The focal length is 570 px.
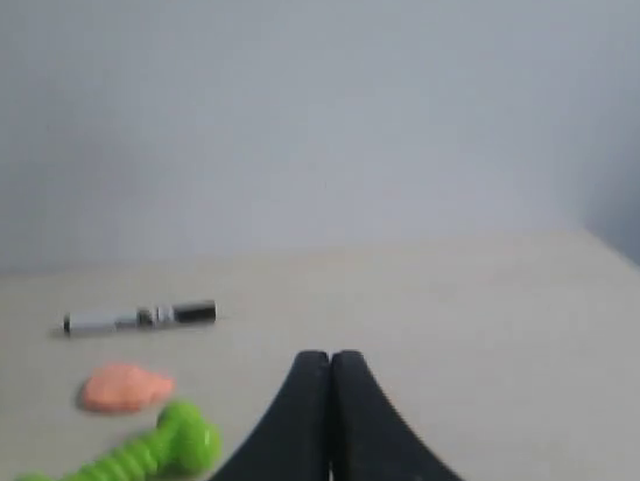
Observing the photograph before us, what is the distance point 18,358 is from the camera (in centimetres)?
54.1

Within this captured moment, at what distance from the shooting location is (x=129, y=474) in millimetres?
385

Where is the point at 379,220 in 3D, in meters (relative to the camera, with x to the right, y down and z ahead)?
(0.075, -0.026, 0.727)

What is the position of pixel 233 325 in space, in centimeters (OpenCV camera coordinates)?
(-8.7, 8.5, 58.0)

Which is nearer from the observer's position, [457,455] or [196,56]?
[457,455]

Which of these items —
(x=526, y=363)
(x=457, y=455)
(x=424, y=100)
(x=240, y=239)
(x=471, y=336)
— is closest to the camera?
(x=457, y=455)

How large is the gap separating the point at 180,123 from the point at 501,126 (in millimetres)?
380

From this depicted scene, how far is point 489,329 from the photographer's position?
1.813ft

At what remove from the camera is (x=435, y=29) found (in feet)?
2.090

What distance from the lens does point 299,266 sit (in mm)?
694

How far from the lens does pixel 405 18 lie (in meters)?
0.628

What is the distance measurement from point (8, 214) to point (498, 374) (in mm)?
559

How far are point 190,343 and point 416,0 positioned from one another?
0.430 metres

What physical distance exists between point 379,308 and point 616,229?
38.8 cm

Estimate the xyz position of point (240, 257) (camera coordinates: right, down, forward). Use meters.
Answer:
(-0.100, 0.021, 0.724)

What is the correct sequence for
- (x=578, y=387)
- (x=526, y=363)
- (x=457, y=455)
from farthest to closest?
(x=526, y=363) → (x=578, y=387) → (x=457, y=455)

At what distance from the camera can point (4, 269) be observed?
2.280ft

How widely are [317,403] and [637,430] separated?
1.375 ft

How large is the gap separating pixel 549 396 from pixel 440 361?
0.303 feet

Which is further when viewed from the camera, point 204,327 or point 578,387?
point 204,327

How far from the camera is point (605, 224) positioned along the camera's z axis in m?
0.767

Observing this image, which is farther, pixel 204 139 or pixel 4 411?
pixel 204 139

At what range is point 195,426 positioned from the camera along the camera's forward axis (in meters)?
0.408
